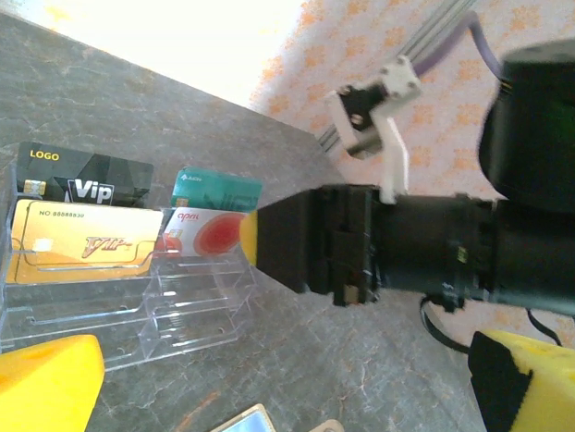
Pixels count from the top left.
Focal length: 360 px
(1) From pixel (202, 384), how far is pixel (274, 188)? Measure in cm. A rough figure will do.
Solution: I get 36 cm.
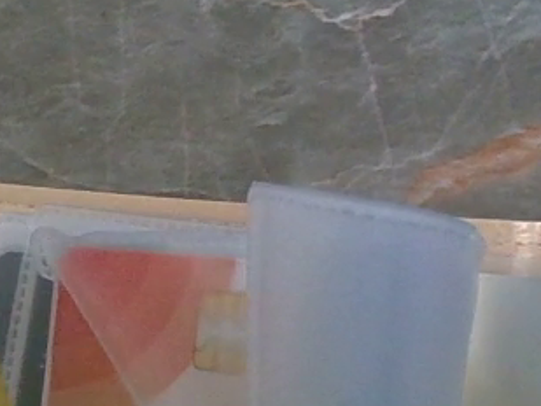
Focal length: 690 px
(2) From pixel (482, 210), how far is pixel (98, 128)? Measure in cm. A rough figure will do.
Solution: I get 7 cm.
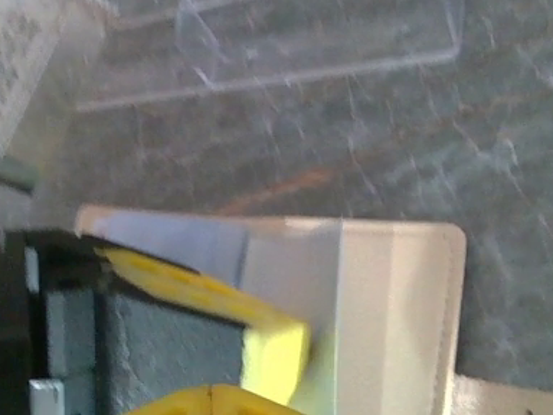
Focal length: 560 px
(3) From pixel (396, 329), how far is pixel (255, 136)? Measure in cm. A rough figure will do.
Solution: I get 9 cm.
